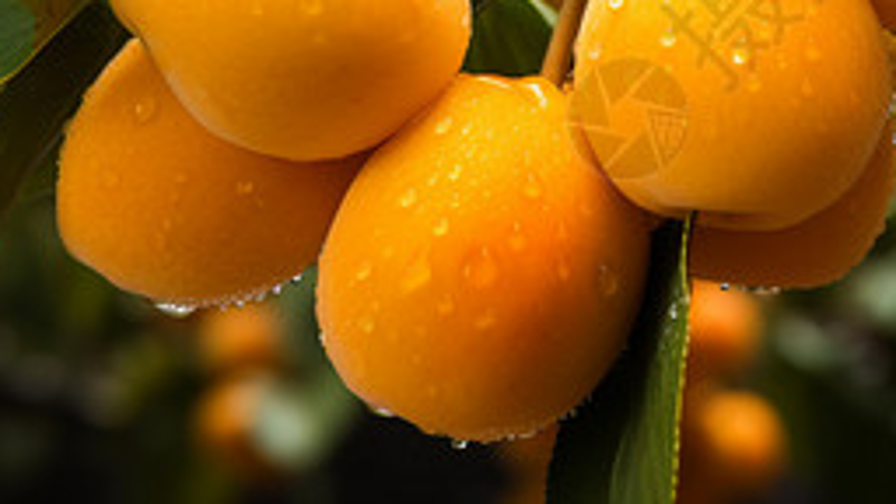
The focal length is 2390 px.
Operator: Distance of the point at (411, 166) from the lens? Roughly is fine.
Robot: about 12 in
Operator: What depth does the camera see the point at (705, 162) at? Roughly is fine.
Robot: about 12 in
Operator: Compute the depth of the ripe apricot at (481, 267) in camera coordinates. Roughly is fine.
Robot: about 12 in
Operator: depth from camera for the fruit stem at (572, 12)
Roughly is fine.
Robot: about 14 in
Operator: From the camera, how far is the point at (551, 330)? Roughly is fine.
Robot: about 12 in
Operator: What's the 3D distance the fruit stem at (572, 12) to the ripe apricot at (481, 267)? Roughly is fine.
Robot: about 2 in
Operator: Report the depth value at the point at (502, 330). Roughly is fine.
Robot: about 12 in
